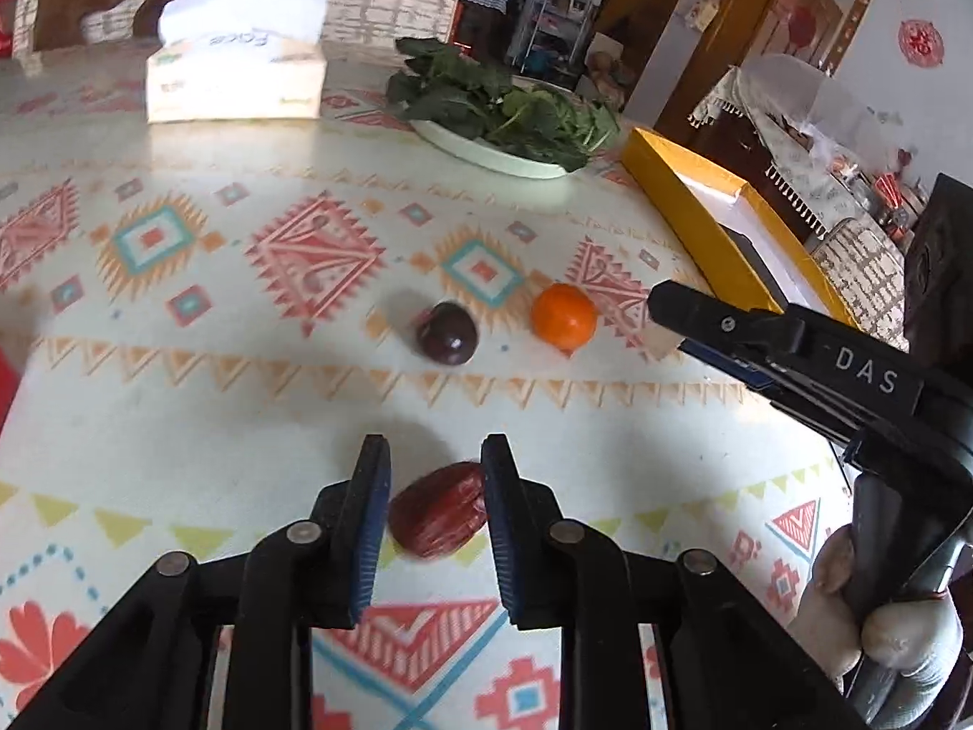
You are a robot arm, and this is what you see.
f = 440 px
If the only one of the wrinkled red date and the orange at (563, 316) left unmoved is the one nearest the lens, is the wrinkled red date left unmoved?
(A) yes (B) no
(A) yes
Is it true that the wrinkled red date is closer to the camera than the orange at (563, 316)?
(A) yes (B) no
(A) yes
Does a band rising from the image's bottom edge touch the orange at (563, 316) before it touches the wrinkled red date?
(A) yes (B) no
(B) no
